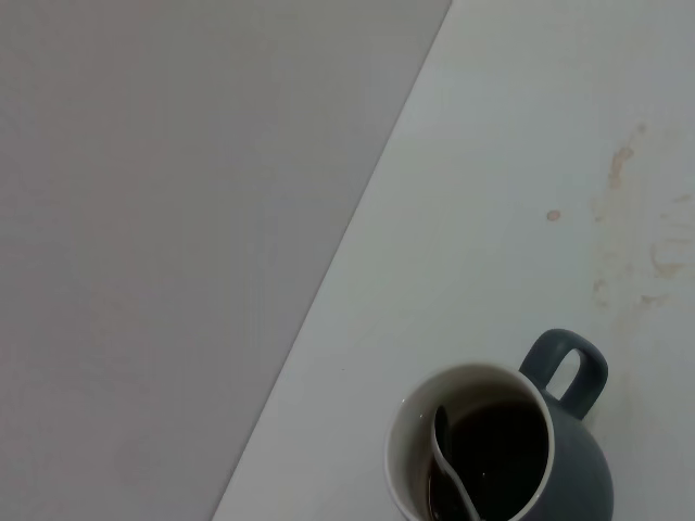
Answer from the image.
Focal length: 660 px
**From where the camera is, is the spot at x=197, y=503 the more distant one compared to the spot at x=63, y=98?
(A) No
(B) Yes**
B

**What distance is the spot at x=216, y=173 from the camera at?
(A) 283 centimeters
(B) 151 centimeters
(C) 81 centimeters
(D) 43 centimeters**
D

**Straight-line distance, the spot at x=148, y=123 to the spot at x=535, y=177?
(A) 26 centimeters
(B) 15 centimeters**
A

